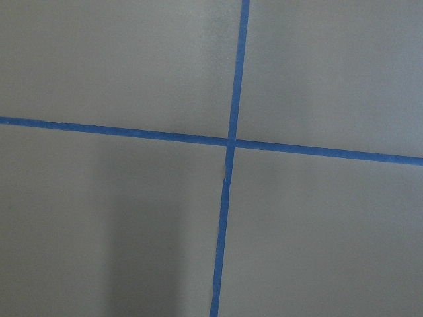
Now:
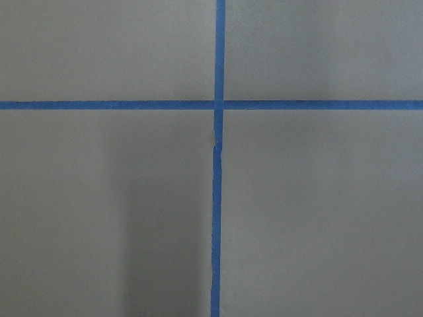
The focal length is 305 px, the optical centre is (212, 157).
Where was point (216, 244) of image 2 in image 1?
[218, 268]
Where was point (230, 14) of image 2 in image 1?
[247, 66]
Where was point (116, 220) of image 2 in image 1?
[127, 238]
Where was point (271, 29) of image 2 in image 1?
[281, 83]
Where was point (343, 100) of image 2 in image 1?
[337, 149]
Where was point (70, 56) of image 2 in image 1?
[101, 86]
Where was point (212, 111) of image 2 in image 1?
[225, 147]
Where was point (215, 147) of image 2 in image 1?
[224, 179]
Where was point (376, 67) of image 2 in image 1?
[366, 124]
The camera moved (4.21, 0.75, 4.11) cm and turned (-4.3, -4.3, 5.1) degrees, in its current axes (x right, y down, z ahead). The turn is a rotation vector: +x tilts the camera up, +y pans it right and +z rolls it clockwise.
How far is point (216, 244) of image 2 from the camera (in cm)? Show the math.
Match in image 1: (218, 268)
Lens distortion: small
Without the rotation = (218, 268) rotated by (4.3, 4.3, -5.1) degrees = (249, 241)
Shift in x = 249 - 216 = 33 px
Pixels from centre = 249 - 212 = 37 px
Depth = (focal length × move right - pixels from centre × move ahead) / shift = (305 × 4.21 - 37 × 4.11) / 33 = (1284.05 - 152.07) / 33 = 1131.98 / 33 = 34.3 cm
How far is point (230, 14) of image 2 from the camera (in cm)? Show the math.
Match in image 1: (247, 66)
Lens distortion: small
Without the rotation = (247, 66) rotated by (4.3, 4.3, -5.1) degrees = (262, 35)
Shift in x = 262 - 230 = 32 px
Pixels from centre = 262 - 212 = 50 px
Depth = (focal length × move right - pixels from centre × move ahead) / shift = (305 × 4.21 - 50 × 4.11) / 32 = (1284.05 - 205.5) / 32 = 1078.55 / 32 = 33.7 cm
